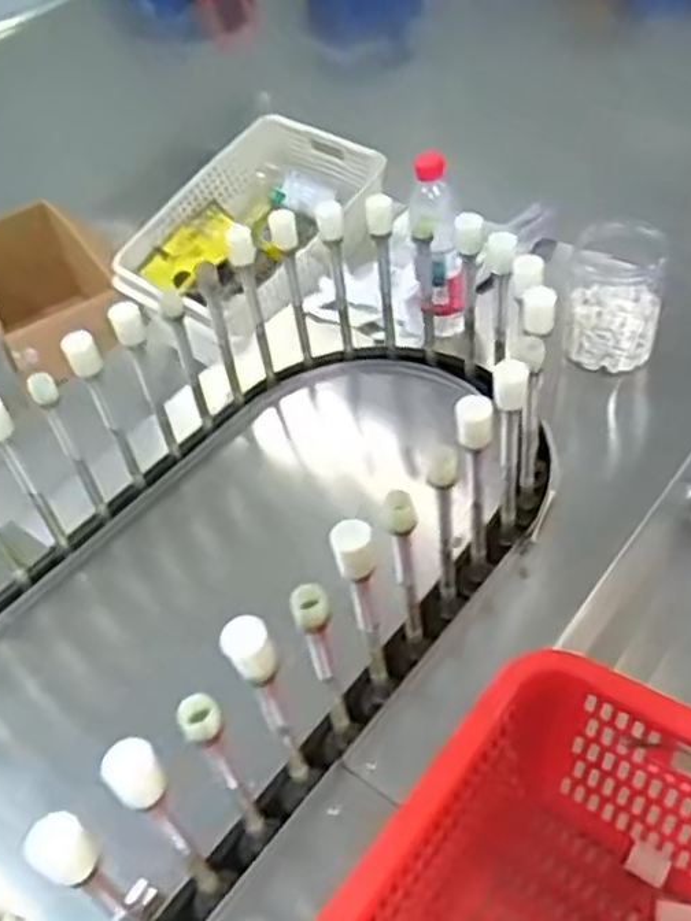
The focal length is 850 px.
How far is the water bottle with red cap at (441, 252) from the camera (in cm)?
99.4
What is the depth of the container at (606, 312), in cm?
99.2
